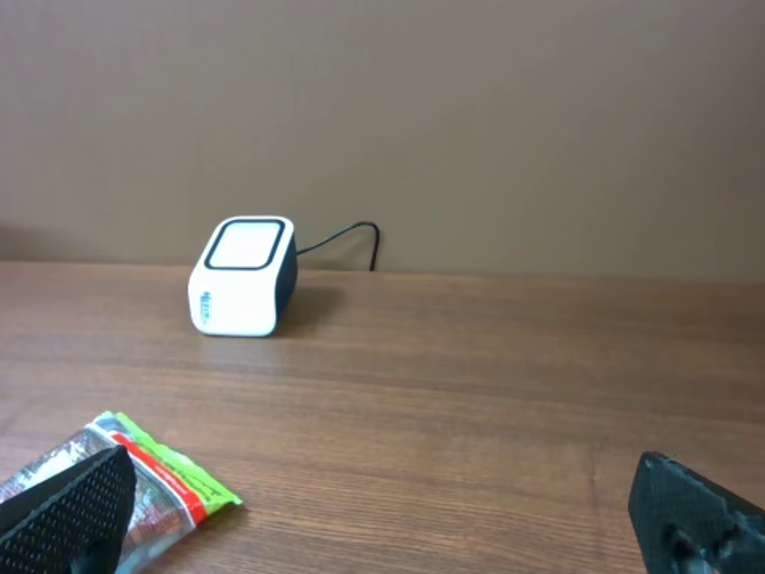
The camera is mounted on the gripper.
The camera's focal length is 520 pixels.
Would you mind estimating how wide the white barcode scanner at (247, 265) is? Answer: Around 102 mm
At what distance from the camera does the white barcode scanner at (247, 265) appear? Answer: Around 509 mm
